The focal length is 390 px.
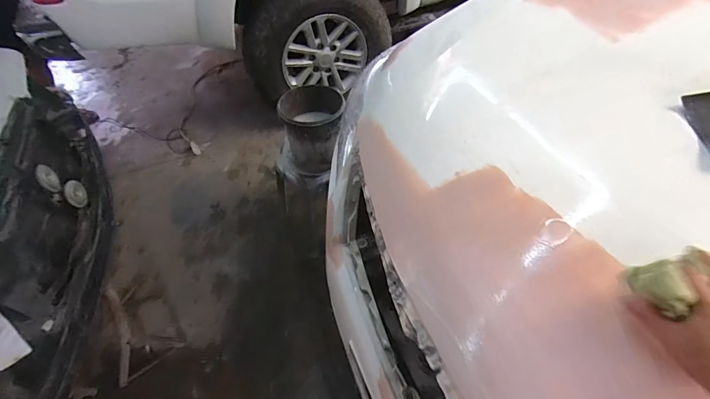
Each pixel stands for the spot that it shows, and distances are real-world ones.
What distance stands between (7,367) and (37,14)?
1510 mm

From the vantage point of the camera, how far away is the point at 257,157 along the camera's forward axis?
88.20 inches

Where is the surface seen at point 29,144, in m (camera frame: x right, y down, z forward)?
(-1.115, -0.189, 1.329)

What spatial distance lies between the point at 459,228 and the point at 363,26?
5.883 ft

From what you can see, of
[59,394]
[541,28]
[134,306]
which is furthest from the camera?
[134,306]

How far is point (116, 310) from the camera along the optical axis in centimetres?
138.9

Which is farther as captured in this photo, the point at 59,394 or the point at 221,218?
the point at 221,218

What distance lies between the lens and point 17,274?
44.97 inches

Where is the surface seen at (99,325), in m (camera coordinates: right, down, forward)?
(-0.982, 0.484, 1.491)

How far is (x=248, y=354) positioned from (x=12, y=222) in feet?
2.87

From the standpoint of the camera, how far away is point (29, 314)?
1188 mm

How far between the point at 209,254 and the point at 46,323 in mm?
739

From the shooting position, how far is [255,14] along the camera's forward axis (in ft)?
6.32

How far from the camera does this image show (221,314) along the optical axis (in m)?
1.64

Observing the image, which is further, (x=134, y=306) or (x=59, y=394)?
(x=134, y=306)

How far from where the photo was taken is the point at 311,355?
1536 mm

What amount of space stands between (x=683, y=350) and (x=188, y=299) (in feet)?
5.61

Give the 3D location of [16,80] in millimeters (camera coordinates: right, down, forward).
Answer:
(-1472, -516, 1688)

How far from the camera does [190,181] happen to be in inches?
86.48

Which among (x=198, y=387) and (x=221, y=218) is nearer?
(x=198, y=387)

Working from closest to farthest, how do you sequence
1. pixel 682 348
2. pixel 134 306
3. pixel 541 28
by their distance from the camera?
pixel 682 348 < pixel 541 28 < pixel 134 306

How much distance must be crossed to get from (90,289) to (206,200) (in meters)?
0.84

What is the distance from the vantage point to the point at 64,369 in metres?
1.09
